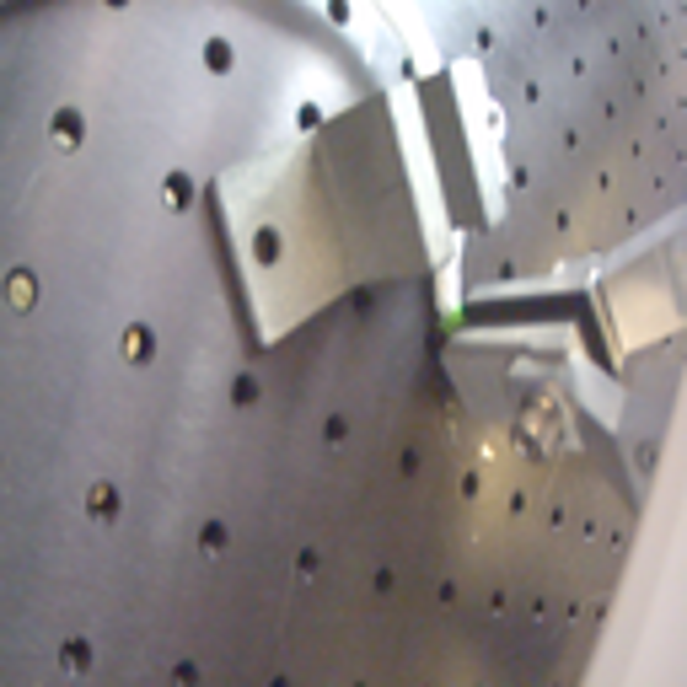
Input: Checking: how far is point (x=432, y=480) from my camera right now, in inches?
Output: Close to 6.0 in.
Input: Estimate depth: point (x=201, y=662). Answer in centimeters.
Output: Maybe 11.4 cm.
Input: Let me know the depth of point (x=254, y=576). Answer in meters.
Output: Somewhere near 0.121 m.
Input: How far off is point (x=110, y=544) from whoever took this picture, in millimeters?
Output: The depth is 102 mm.
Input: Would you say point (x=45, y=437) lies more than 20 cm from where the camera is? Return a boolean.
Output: false
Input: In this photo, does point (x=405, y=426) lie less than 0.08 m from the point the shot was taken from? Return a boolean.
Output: false
